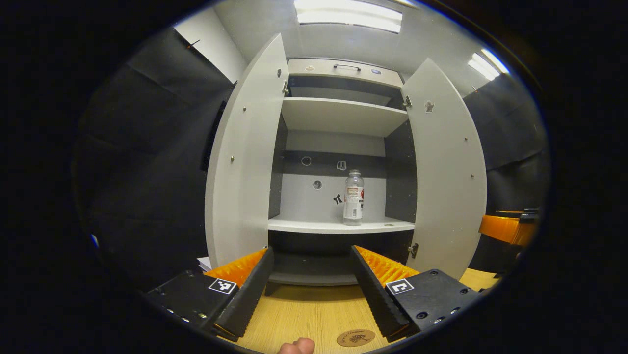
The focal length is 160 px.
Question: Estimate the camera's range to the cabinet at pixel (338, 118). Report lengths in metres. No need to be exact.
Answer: It's roughly 0.57 m from the lens.

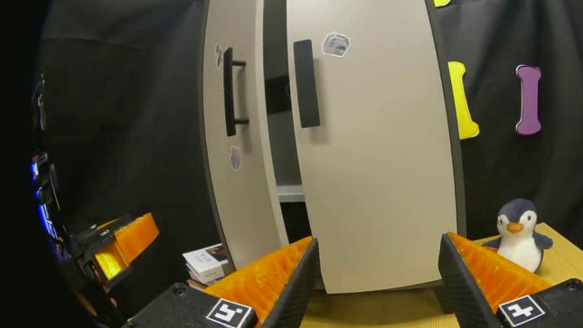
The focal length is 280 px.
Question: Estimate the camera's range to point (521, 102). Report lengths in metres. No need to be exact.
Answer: It's roughly 0.70 m from the lens.

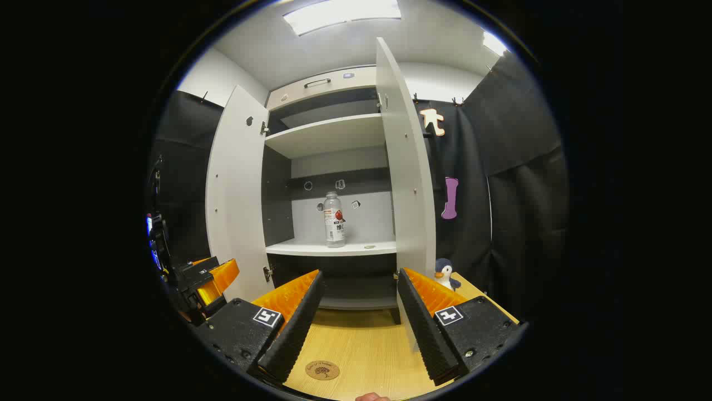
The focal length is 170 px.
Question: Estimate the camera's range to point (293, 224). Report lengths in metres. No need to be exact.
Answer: It's roughly 0.83 m from the lens.

